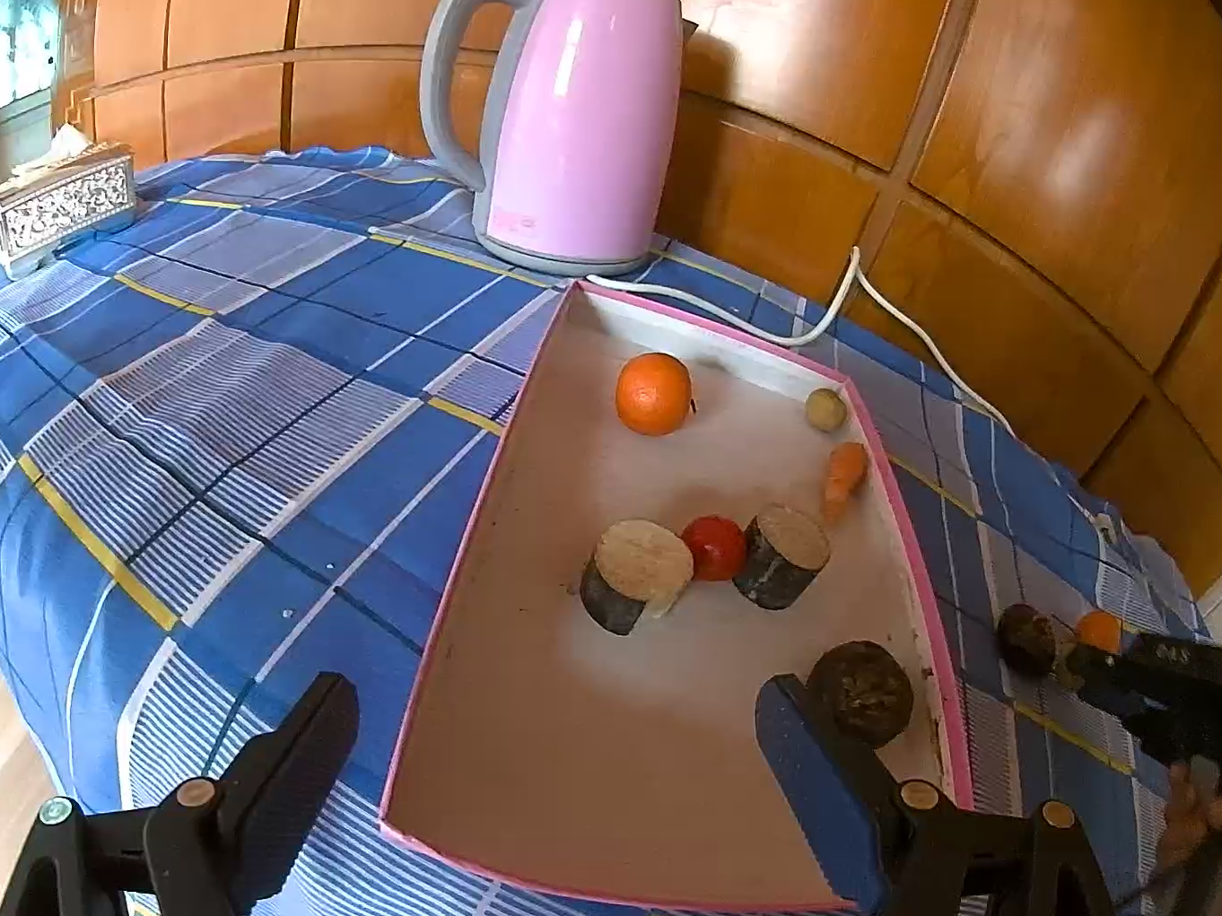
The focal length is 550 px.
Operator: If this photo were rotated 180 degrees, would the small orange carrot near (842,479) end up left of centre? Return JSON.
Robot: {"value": "yes"}
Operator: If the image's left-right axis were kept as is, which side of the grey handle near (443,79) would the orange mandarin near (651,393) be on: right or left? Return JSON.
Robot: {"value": "right"}
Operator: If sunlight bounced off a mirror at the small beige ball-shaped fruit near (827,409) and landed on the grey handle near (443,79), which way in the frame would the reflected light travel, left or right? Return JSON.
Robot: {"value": "left"}
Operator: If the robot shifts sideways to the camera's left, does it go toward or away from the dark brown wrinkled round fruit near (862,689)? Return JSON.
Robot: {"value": "away from"}
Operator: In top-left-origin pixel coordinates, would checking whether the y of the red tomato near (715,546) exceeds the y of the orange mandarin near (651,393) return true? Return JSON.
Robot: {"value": "yes"}
